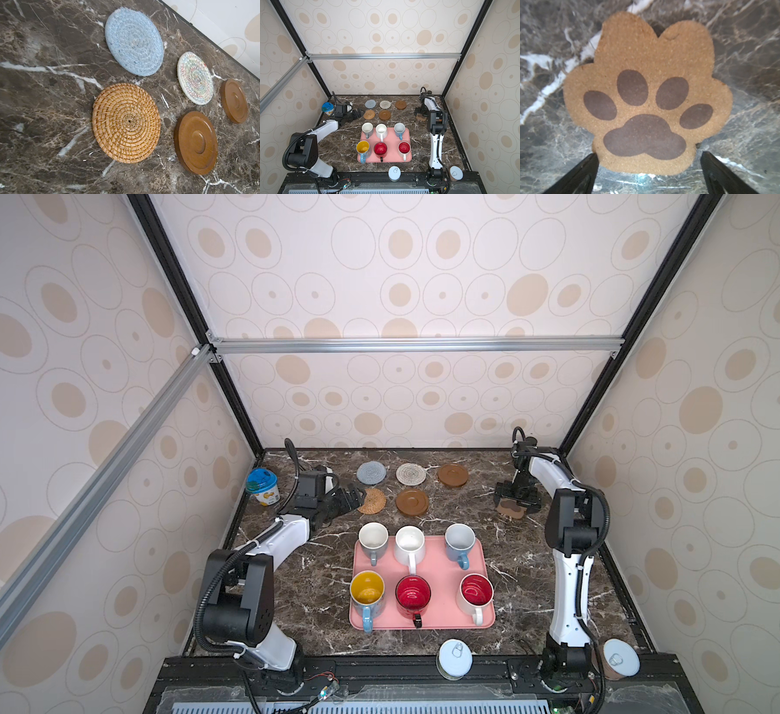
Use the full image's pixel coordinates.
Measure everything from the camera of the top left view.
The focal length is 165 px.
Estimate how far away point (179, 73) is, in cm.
31.0
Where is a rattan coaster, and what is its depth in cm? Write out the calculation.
Location: (126, 123)
Endpoints: (126, 83), (126, 163)
Apparent size = 163 - 83 = 80 px
Actual size ~ 10.5 cm
Depth = focal length * actual size / apparent size = 165 * 10.5 / 80 = 21.7 cm
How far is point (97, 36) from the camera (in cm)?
22.9
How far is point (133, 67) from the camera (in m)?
0.25
